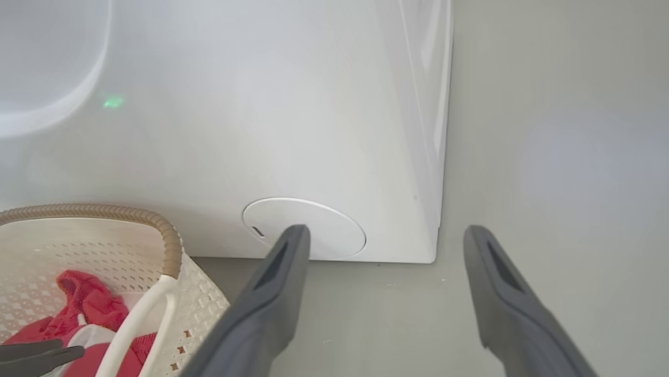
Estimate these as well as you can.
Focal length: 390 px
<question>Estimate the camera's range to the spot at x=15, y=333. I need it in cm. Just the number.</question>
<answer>43.5</answer>
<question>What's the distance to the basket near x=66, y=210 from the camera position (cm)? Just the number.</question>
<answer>36.5</answer>
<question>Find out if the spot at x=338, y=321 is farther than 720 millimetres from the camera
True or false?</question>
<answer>False</answer>
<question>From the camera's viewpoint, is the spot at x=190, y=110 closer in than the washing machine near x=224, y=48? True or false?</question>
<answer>False</answer>
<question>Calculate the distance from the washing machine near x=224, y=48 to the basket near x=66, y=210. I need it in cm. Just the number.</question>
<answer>27.3</answer>
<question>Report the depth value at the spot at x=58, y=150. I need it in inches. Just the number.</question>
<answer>11.8</answer>
